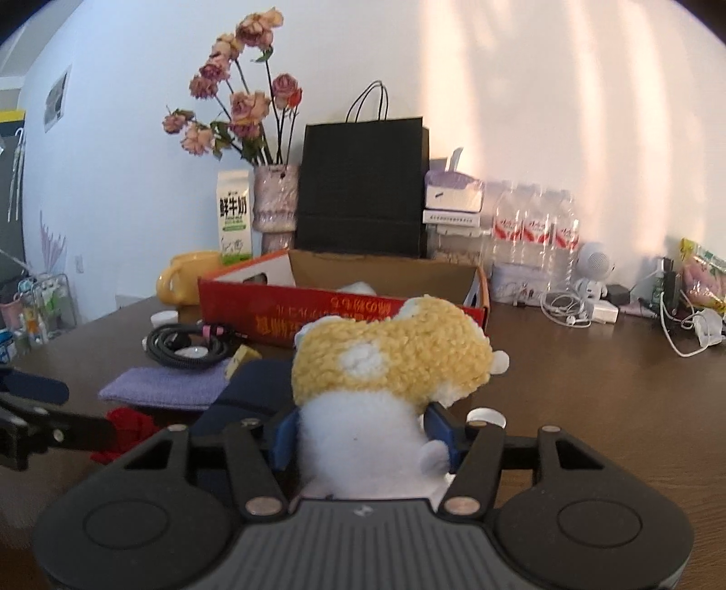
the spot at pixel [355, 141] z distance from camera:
58.9 cm
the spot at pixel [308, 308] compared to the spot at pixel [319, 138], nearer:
The spot at pixel [308, 308]
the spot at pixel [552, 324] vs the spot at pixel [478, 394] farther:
The spot at pixel [552, 324]
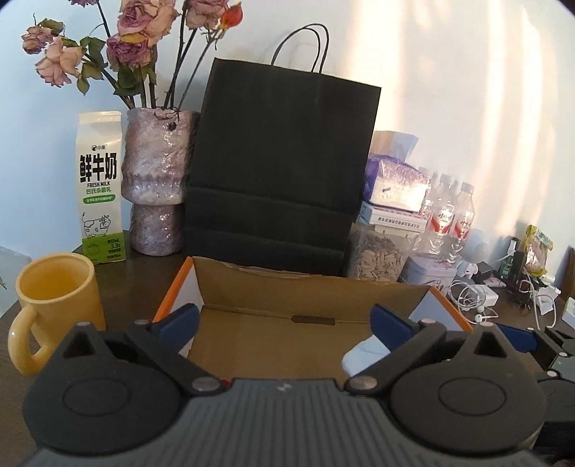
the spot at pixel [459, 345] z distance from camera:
7.8 cm
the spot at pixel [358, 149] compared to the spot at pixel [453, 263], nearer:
The spot at pixel [358, 149]
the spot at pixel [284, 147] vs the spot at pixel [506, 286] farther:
The spot at pixel [506, 286]
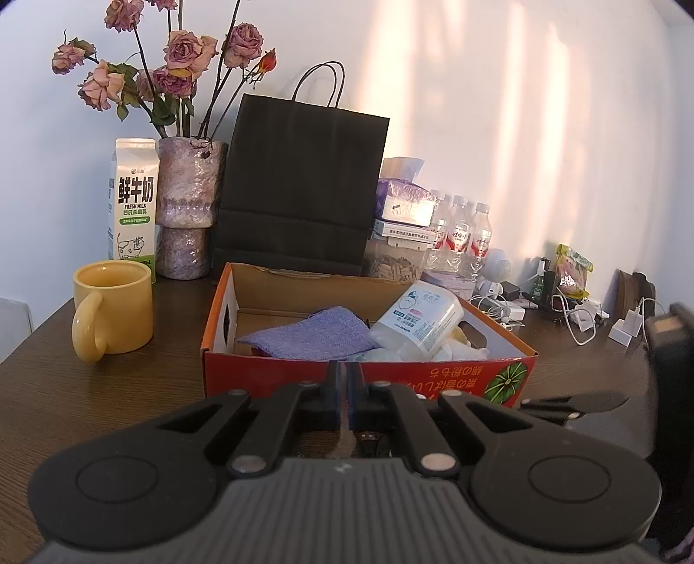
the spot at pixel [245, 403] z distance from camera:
8.5 cm
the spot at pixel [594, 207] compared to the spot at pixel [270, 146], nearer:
The spot at pixel [270, 146]
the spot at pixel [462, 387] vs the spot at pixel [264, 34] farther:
The spot at pixel [264, 34]
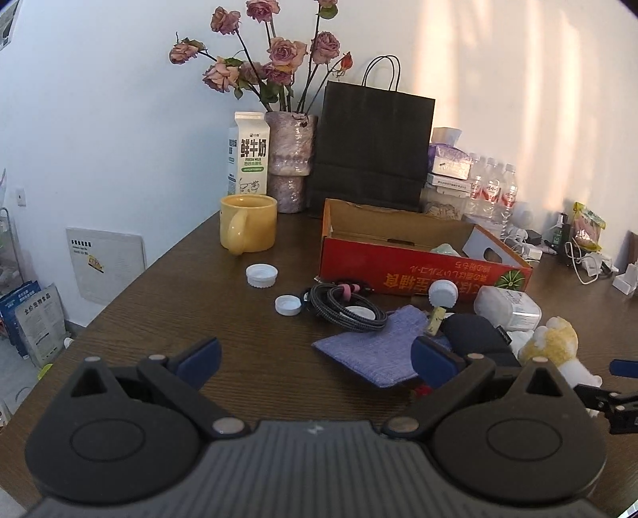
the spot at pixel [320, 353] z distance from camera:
28.3 cm
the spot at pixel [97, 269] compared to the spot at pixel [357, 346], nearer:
The spot at pixel [357, 346]
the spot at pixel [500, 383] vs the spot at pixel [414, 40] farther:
The spot at pixel [414, 40]
